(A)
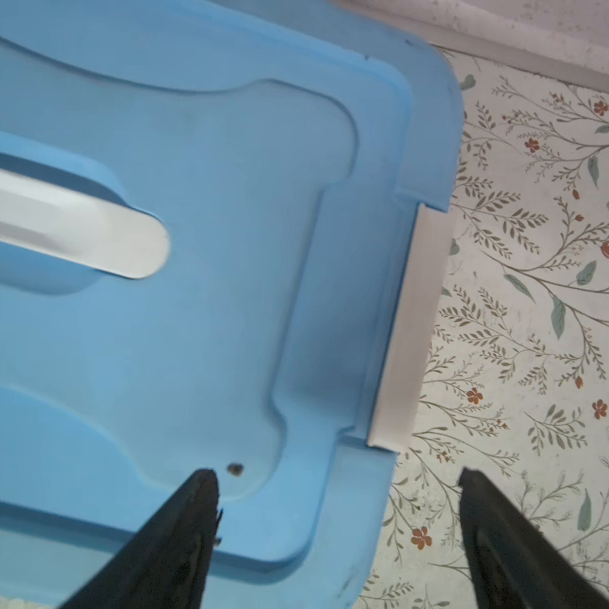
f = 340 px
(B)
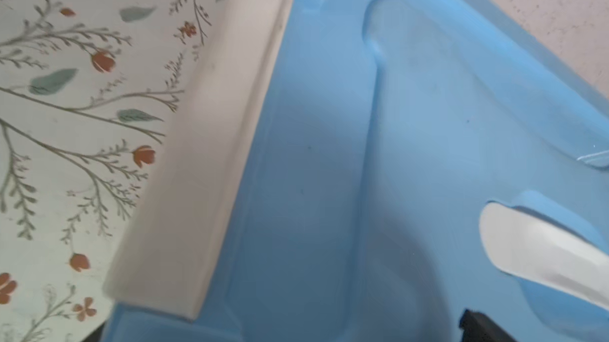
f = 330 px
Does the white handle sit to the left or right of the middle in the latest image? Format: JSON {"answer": "right"}
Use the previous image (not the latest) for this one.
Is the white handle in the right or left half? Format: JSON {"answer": "left"}
